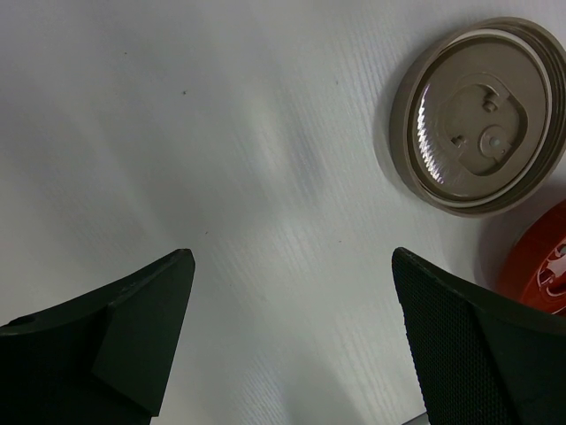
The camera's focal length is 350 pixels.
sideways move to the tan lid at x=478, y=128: right: 11.9 centimetres
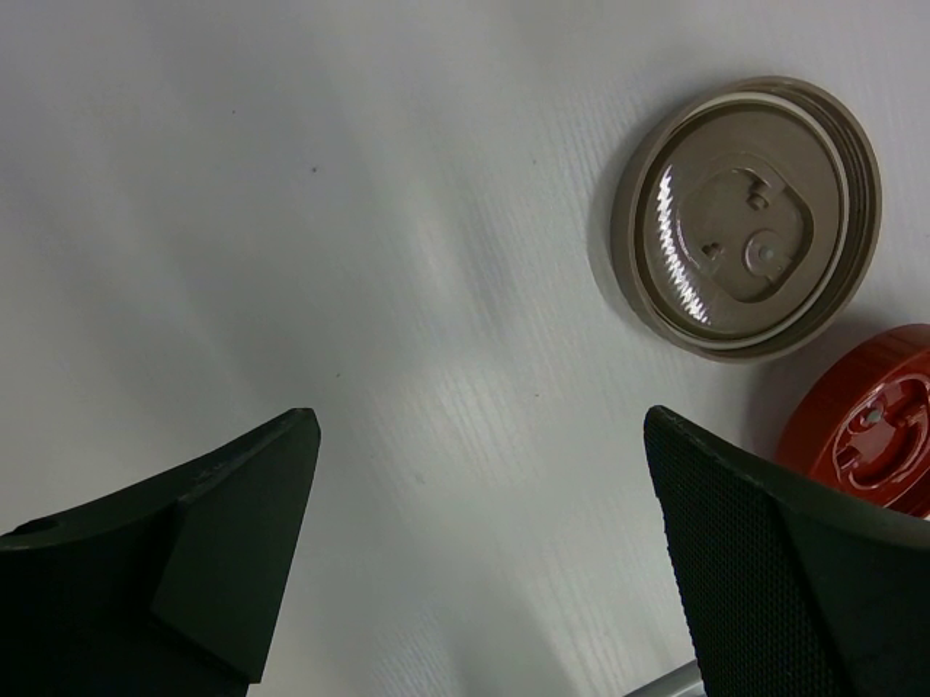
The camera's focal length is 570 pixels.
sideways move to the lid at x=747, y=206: right: 11.6 centimetres
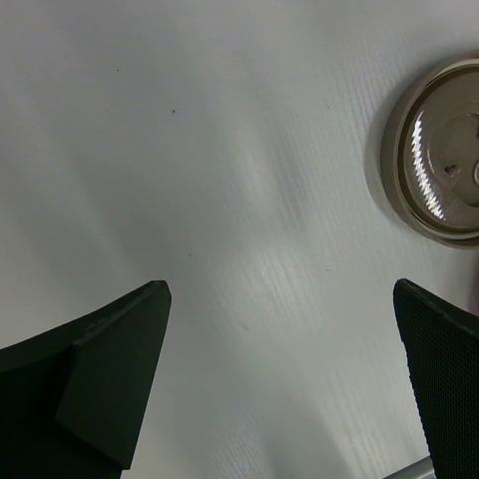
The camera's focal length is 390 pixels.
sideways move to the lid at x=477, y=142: right: 12.1 centimetres
